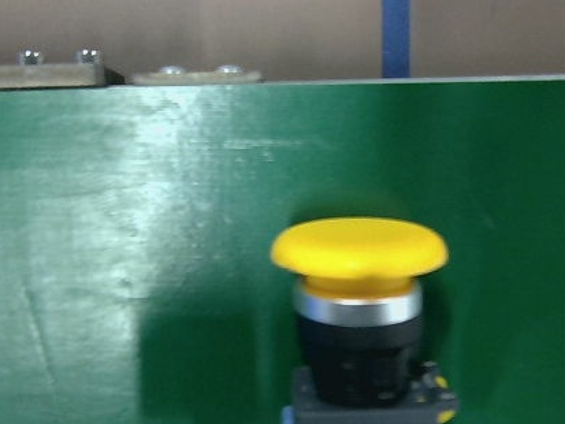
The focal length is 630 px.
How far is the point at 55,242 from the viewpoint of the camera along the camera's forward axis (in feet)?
0.544

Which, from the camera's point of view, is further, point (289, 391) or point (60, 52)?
point (60, 52)

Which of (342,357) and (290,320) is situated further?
(290,320)

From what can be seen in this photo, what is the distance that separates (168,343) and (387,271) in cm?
6.3

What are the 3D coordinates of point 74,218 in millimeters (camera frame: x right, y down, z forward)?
(-54, 2, 165)

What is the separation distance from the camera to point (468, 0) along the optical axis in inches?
8.93

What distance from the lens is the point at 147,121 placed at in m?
0.162

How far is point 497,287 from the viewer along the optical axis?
170 mm

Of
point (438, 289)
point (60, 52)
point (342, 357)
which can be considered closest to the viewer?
point (342, 357)

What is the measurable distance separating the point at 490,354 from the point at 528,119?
0.063m

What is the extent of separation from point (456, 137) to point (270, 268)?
5.9 cm

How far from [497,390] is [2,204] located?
14.1cm

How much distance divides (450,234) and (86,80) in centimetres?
10.2

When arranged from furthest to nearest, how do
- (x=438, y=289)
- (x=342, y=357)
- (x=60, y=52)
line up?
1. (x=60, y=52)
2. (x=438, y=289)
3. (x=342, y=357)

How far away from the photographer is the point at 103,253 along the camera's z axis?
0.166 m

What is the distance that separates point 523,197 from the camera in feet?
0.547

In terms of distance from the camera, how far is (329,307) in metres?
0.147

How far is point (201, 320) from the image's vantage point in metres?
0.169

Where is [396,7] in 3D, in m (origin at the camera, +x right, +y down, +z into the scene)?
(0.040, -0.072, 0.227)

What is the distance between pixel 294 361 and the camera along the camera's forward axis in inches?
6.72

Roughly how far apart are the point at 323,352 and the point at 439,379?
0.125 feet

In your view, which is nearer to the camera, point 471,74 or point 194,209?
point 194,209

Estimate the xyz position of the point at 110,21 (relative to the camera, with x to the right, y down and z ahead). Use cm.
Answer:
(-6.1, -6.7, 22.6)
